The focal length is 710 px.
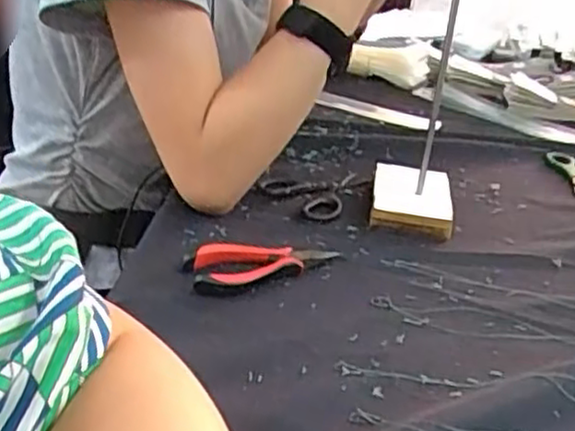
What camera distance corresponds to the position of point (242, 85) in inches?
21.97

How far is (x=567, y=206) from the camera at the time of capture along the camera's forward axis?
688mm

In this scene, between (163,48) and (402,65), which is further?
(402,65)

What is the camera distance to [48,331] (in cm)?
25.9

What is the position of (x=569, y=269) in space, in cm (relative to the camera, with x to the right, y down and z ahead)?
(23.0, 4.4, 58.0)

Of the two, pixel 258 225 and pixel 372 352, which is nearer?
pixel 372 352

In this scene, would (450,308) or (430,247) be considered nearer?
(450,308)

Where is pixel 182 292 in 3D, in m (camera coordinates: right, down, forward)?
(-0.073, 0.054, 0.499)

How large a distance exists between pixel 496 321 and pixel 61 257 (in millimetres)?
330

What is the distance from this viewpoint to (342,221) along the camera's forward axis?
601mm

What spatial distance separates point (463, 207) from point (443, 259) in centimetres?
13.4

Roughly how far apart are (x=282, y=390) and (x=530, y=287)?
0.230m

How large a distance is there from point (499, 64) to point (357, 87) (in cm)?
23.1

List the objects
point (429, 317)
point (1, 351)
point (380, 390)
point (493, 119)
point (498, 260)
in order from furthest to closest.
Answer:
point (493, 119)
point (498, 260)
point (429, 317)
point (380, 390)
point (1, 351)

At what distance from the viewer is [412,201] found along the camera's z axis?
63.4 cm

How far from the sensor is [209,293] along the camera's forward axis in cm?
49.8

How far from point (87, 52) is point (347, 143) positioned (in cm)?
27.9

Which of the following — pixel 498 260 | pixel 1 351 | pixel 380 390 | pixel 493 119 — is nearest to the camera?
pixel 1 351

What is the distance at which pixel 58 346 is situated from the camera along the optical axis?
10.44 inches

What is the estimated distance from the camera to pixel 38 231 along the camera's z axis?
0.304 m

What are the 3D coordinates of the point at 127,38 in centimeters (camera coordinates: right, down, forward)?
(-12.0, -13.4, 53.8)

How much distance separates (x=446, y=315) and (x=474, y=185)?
235mm

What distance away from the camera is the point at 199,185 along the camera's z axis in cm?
57.6
